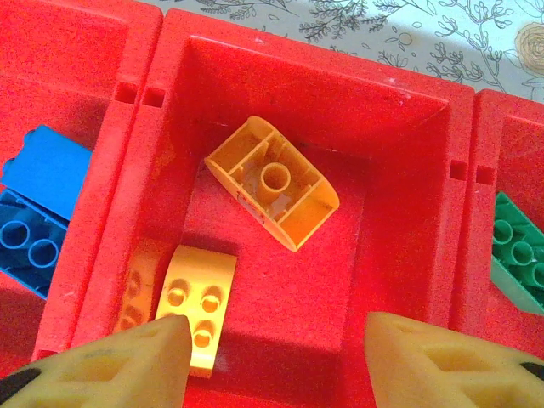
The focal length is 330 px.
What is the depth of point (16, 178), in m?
0.146
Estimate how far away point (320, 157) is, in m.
0.193
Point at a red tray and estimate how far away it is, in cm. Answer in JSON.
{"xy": [382, 129], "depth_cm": 15.5}
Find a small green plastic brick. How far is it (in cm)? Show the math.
Pixel: (518, 241)
Opposite edges: (517, 206), (517, 306)
Apparent size = 306 - 206 = 100 px
Actual size ≈ 5.7 cm
Depth = focal length · actual size / apparent size = 330 · 5.7 / 100 = 18.8 cm
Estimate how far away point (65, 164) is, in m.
0.150
